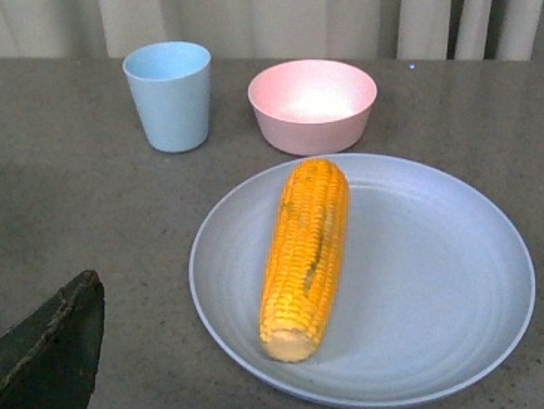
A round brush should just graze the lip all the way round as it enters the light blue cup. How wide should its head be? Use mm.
72 mm
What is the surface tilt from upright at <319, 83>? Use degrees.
28°
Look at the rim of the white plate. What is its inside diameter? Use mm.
205 mm
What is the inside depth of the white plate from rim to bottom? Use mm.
24 mm
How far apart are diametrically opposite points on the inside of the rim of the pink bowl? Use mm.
112 mm
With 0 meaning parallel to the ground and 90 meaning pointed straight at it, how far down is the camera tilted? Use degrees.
38°
